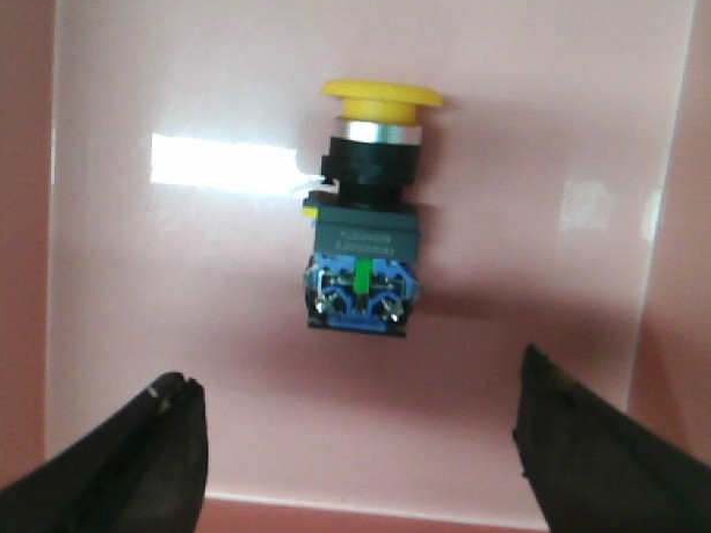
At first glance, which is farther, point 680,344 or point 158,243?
point 158,243

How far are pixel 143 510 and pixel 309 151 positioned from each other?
0.478ft

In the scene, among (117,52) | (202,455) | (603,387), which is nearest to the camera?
(202,455)

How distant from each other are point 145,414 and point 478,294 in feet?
0.496

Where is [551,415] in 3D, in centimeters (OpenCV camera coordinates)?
(3.3, 2.5, 9.9)

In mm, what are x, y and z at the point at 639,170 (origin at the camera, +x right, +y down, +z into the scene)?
(105, -35, 213)

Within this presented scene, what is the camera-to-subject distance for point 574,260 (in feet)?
0.715

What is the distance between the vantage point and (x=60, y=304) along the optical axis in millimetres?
216

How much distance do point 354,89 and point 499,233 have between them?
3.17 inches

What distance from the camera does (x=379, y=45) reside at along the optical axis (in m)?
0.204

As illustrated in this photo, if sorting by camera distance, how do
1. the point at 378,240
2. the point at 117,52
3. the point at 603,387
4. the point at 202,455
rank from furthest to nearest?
the point at 603,387 > the point at 117,52 > the point at 378,240 > the point at 202,455

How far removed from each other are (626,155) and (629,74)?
2.9 centimetres

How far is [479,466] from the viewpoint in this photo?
0.231 m

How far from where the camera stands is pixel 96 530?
7.4cm

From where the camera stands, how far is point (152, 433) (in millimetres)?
91

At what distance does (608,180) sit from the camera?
21.3 centimetres

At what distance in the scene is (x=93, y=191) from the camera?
21.0 centimetres

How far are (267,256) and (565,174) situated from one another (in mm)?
115

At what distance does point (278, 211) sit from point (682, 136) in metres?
0.142

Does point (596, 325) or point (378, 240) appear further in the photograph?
point (596, 325)

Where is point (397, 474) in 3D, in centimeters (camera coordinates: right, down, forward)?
(1.7, 8.3, 23.1)

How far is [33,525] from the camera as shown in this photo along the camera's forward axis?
6.5cm
